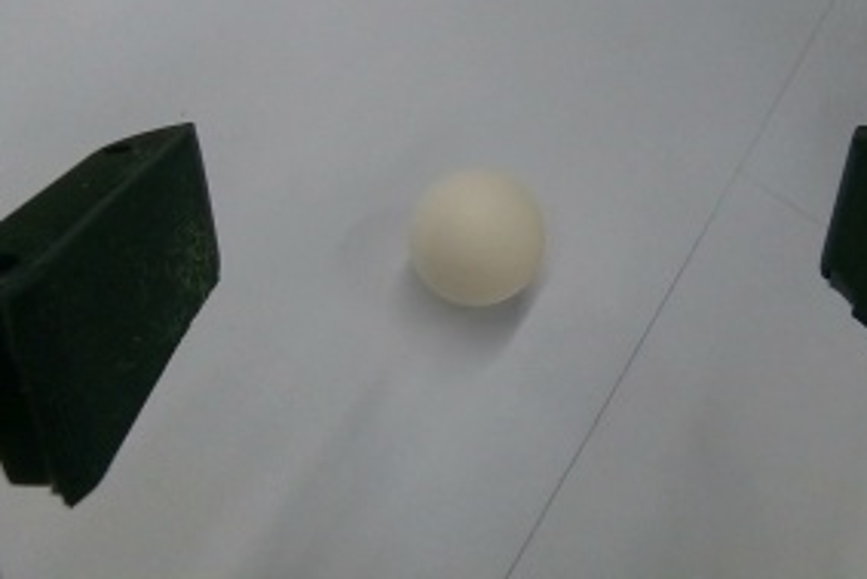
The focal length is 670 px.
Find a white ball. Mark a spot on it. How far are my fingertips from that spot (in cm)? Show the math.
Where the fingertips would meet: pixel (506, 182), depth ≈ 10.8 cm
White ball: pixel (476, 228), depth ≈ 17.8 cm
Forward = object depth - fingertip depth = 17.8 - 10.8 = 7.0 cm
Right of the fingertips ≈ -0.5 cm
Down from the fingertips ≈ 0.9 cm
Distance = √(forward² + right² + down²) = √(7.0² + (-0.5)² + 0.9²) = 7.1 cm
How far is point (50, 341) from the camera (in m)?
0.062
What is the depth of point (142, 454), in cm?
16.9
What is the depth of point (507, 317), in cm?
20.6
